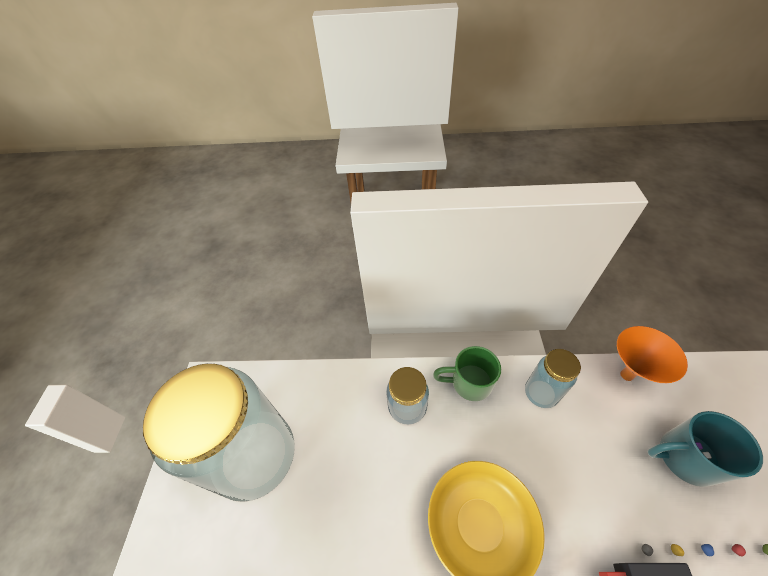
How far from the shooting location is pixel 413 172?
230.4 centimetres

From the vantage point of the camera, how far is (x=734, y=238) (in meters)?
1.839

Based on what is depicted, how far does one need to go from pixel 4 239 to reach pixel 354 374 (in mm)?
2577

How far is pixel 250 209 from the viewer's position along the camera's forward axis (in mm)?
2163

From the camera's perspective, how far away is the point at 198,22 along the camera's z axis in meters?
2.042

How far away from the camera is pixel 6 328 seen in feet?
5.652

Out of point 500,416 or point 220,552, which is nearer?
point 220,552

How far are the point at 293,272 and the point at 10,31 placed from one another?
2.157 metres

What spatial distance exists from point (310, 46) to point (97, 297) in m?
1.773

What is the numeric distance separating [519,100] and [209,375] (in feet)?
8.389

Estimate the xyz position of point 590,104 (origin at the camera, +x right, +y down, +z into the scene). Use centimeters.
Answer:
(133.7, -118.8, 239.0)

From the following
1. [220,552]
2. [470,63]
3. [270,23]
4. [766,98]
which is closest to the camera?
[220,552]

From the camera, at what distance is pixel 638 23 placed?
203.7cm

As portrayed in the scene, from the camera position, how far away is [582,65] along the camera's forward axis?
2.207 m

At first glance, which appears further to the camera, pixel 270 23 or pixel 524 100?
pixel 524 100

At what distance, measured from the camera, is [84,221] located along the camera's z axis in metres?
2.171

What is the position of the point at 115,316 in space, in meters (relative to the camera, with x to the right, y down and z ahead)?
(-1.261, 0.134, 1.734)

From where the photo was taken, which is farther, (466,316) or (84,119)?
(84,119)

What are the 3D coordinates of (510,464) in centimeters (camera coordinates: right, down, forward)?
(20.2, 28.2, 59.1)

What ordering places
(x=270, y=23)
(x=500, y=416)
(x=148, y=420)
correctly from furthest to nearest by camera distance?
(x=270, y=23), (x=500, y=416), (x=148, y=420)

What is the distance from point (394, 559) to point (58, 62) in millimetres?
3109

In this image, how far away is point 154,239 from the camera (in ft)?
6.712

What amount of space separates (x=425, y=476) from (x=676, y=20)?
2.750 meters
